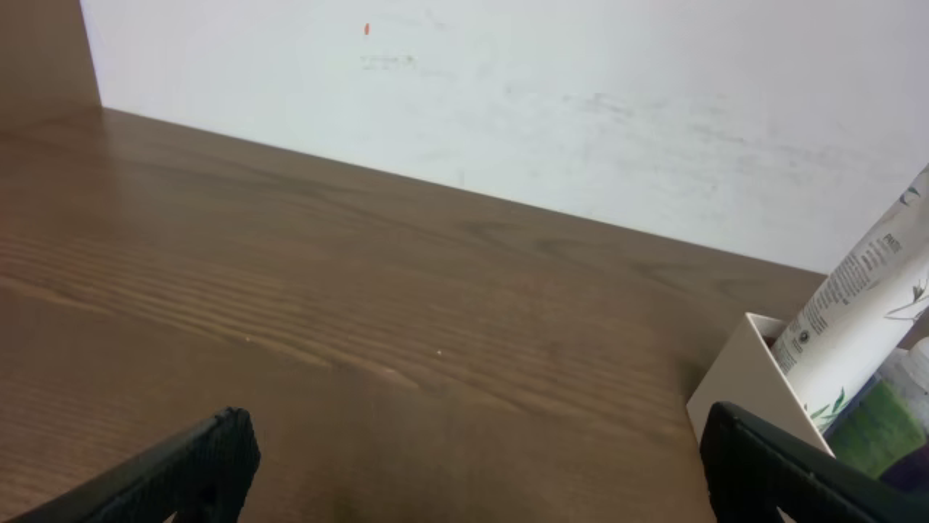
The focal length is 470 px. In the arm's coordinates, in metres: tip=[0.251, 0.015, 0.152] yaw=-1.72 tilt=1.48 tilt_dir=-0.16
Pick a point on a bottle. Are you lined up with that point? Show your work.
Bottle: at (860, 314)
Where the gripper would land, going straight down: below the picture
Gap right in the picture ≈ 0.211 m
Gap up in the picture ≈ 0.129 m
Picture right, in the arm's axes = (cos(yaw), sin(yaw)) = (cos(-1.72), sin(-1.72)) = (-0.149, -0.989)
Picture up, in the arm's axes = (-sin(yaw), cos(yaw)) = (0.989, -0.149)
Move = gap right × picture right + gap up × picture up = 0.211 × (-0.149, -0.989) + 0.129 × (0.989, -0.149) = (0.096, -0.228) m
New position = tip + move = (0.251, 0.015) + (0.096, -0.228) = (0.347, -0.213) m
Distance to move = √(0.096² + (-0.228)²) = 0.247 m
Lined up (within 0.02 m)? 0.247 ≥ 0.02, so no
